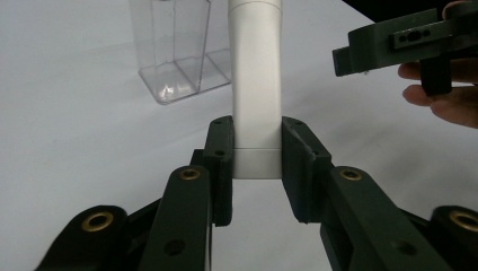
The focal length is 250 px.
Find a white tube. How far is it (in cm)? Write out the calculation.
Location: (256, 89)
Edge pixels: (232, 89), (280, 89)
Size in pixels = 280 - 232 = 48 px
Real size ~ 1.8 cm
Distance from the camera = focal length * real size / size in pixels = 250 * 1.8 / 48 = 9.4 cm
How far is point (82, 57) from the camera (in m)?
0.255
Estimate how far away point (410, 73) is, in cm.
22.4
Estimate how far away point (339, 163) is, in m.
0.245
